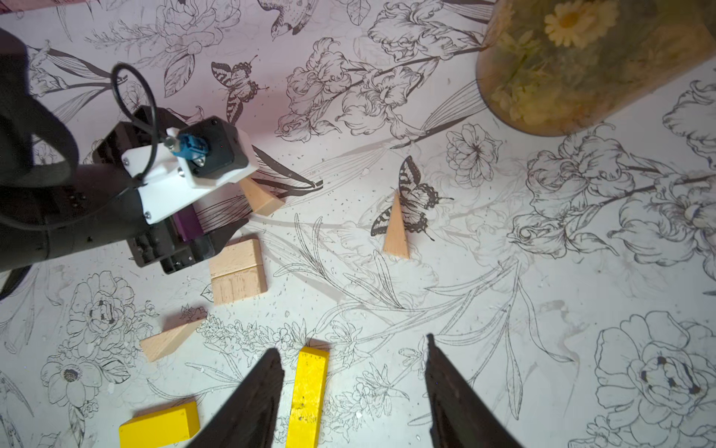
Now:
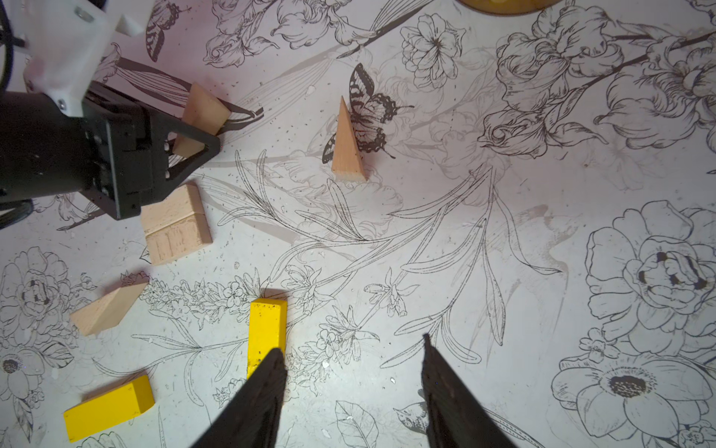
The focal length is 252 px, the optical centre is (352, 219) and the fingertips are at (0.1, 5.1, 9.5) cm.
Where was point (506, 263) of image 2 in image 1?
[526, 346]
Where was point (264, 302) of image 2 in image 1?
[311, 353]
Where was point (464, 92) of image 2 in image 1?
[498, 193]
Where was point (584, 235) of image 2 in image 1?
[595, 331]
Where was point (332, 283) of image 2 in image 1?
[370, 342]
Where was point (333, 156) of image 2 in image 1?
[383, 233]
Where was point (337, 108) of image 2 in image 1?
[389, 192]
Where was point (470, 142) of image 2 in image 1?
[500, 236]
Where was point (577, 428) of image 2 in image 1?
out of view
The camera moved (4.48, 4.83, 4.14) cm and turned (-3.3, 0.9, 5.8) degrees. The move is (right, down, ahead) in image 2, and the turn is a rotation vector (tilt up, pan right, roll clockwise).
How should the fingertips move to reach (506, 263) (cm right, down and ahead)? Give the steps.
Match in image 1: (526, 346)
Lens distortion: small, but non-square pixels can throw off triangulation
Estimated depth ≈ 20.6 cm
Right of the camera ≈ 12.6 cm
Down from the camera ≈ 3.3 cm
From the fingertips = (right, down, depth) − fingertips = (12.6, 3.3, 20.6) − (0.1, 5.1, 9.5) = (12.5, -1.8, 11.1) cm
If I closed now, would that point be between the fingertips? no
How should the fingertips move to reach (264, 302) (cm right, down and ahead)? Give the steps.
Match in image 1: (311, 353)
Lens distortion: small
With the camera's turn undone = (311, 353) rotated by (3.3, -0.9, -5.8) degrees = (321, 339)
Parallax in x = 321 − 264 = 57 px
Pixels from centre = 321 − 352 = -31 px
Depth = (focal length × move right − pixels from centre × move ahead) / parallax = (252 × 4.48 − (-31) × 4.14) / 57 = (1128.96 − (-128.34)) / 57 = 1257.3 / 57 = 22.1 cm
Right of the camera ≈ -7.7 cm
Down from the camera ≈ 6.8 cm
From the fingertips = (right, down, depth) − fingertips = (-7.7, 6.8, 22.1) − (0.1, 5.1, 9.5) = (-7.8, 1.7, 12.6) cm
If I closed now, would that point be between the fingertips? no
